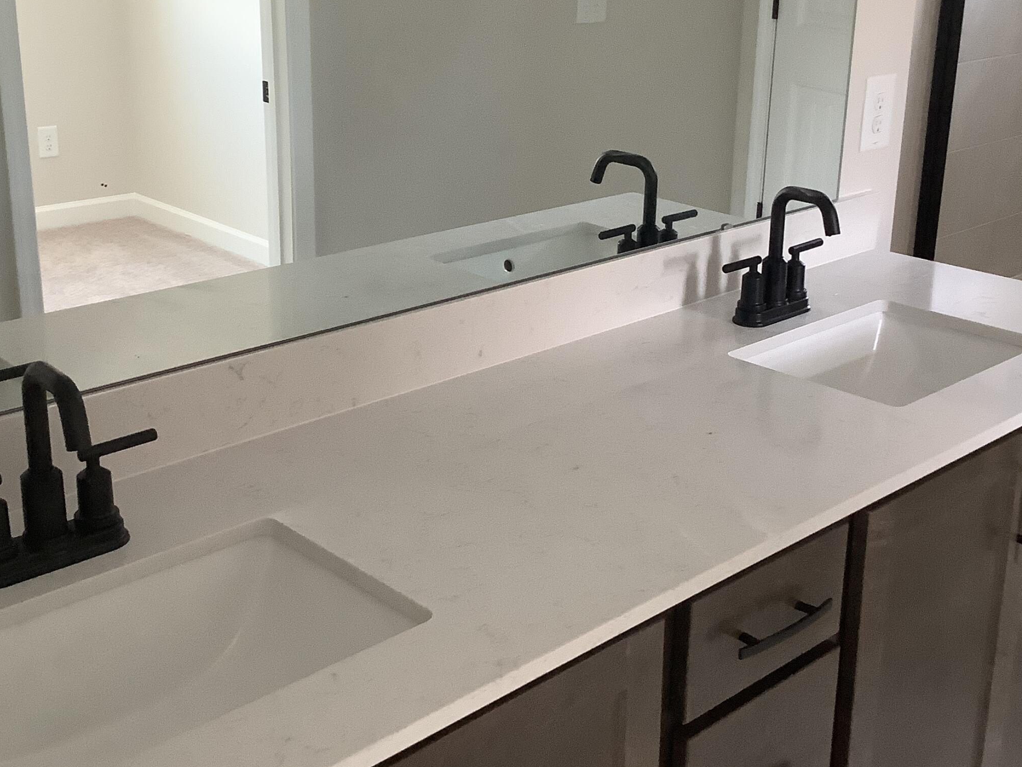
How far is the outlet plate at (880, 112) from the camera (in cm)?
232.3
